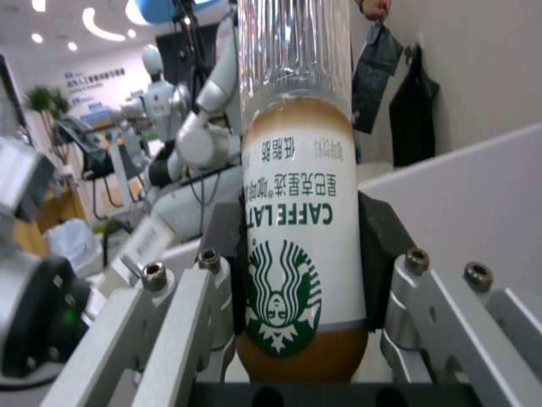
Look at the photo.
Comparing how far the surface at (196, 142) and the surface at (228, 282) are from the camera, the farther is the surface at (196, 142).
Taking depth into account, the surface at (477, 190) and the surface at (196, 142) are 69.6 centimeters apart.
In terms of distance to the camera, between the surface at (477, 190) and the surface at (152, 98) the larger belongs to the surface at (152, 98).
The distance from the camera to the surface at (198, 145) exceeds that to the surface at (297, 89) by 69.0 centimeters.
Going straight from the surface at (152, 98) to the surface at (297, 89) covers 226.6 centimeters.
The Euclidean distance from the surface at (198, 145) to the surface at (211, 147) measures 3.8 centimeters.
